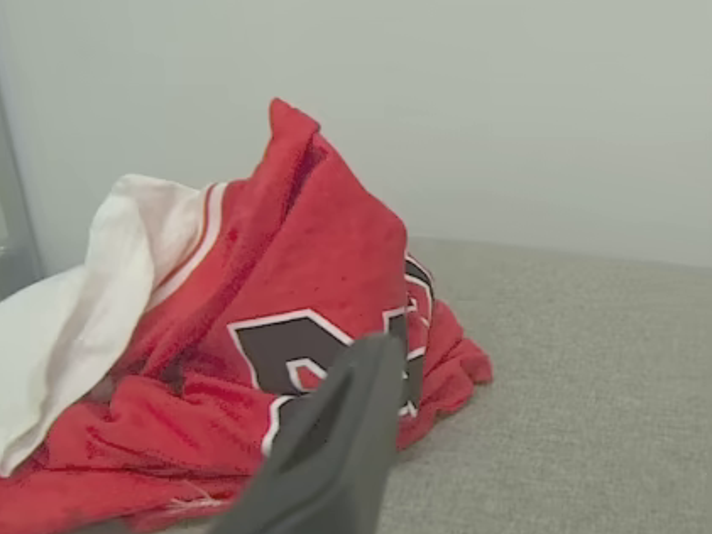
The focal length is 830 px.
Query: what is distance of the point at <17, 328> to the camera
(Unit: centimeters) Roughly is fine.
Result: Roughly 36 cm from the viewpoint.
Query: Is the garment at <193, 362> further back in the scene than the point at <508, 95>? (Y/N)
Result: N
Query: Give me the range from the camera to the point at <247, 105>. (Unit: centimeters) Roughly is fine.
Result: Somewhere near 77 cm.
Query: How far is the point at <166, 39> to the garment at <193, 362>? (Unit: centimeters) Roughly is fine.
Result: Somewhere around 50 cm.
